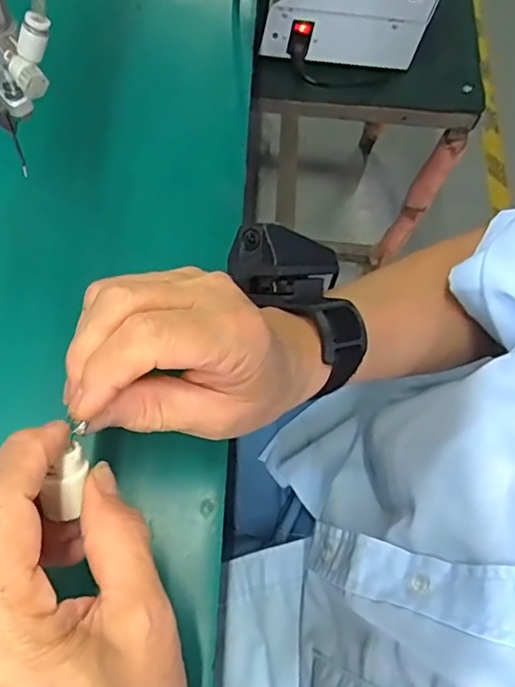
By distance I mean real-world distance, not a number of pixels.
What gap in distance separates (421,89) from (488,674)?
75.3 cm

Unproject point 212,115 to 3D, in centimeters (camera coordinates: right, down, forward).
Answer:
(-3.7, -16.0, 40.9)

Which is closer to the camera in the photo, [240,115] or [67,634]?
[67,634]

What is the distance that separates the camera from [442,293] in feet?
1.16

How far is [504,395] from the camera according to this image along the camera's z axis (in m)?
0.28

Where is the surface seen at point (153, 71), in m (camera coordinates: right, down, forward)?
(-0.085, -0.208, 0.437)

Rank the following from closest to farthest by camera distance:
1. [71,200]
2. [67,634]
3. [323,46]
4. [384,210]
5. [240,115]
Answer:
[67,634], [71,200], [240,115], [323,46], [384,210]

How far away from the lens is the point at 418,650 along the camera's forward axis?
0.24 m

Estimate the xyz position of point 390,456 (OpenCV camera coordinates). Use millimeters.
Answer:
(71, 66, 340)

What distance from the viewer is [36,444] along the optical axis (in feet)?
0.59

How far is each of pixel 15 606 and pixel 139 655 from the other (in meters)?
0.04

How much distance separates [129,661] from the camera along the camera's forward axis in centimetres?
16.6

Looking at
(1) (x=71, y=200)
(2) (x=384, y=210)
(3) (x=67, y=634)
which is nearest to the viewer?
(3) (x=67, y=634)

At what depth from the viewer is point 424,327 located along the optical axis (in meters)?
0.35

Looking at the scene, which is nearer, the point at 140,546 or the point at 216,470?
the point at 140,546

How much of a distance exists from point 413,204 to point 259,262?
0.73 metres

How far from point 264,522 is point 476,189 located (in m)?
1.27

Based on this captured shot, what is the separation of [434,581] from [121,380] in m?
0.17

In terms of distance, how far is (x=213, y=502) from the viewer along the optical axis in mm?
287

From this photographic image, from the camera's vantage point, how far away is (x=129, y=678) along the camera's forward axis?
16.4 cm

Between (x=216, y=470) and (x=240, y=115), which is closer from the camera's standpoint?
(x=216, y=470)

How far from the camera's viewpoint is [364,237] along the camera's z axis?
1.41 m

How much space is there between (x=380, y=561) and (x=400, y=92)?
680mm
